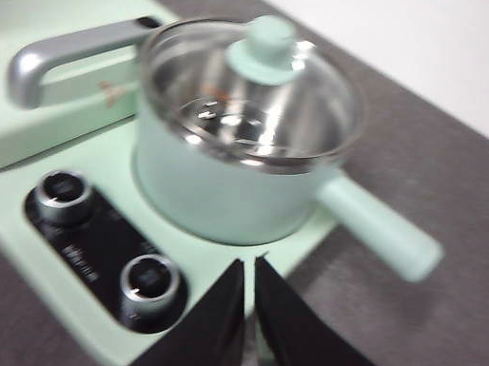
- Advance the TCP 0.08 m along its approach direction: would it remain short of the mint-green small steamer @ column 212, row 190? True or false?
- true
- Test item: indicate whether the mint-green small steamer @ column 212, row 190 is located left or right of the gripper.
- left
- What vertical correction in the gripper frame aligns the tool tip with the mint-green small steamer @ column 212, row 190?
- 0.038 m down
